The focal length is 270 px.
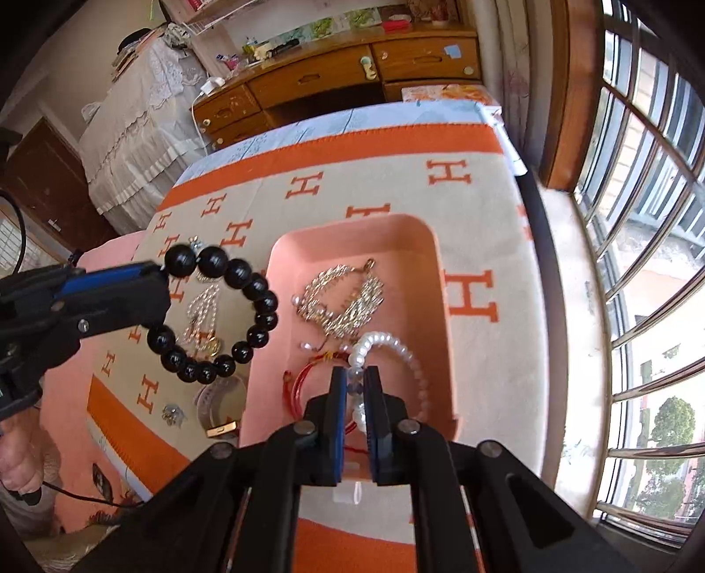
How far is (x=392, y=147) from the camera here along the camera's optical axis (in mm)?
298

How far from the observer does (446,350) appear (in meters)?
0.142

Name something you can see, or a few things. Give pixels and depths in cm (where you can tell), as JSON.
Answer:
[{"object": "watch", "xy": [220, 406], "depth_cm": 21.7}, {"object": "white pearl necklace", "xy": [388, 348]}, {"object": "red cord bracelet", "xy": [297, 383]}, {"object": "tray", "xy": [397, 238], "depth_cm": 21.2}]

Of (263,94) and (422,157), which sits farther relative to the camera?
(263,94)

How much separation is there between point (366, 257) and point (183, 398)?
0.238 meters

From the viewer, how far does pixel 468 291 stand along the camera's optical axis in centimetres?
19.6

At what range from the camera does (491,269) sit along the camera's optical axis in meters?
0.196

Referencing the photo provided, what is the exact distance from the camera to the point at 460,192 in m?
0.238

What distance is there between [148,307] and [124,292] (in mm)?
13

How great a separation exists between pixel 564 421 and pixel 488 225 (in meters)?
0.479

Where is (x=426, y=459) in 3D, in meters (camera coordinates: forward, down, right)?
(0.064, 0.043, 0.020)

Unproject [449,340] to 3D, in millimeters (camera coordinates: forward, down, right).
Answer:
(138, 20, 52)

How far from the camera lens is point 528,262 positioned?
0.188 meters

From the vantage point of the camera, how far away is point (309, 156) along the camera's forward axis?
0.343m

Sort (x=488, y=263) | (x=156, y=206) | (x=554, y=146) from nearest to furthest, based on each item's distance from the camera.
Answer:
(x=488, y=263) < (x=554, y=146) < (x=156, y=206)

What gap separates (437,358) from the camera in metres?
0.175

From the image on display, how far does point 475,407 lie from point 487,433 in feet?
0.067

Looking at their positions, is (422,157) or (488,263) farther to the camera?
(422,157)
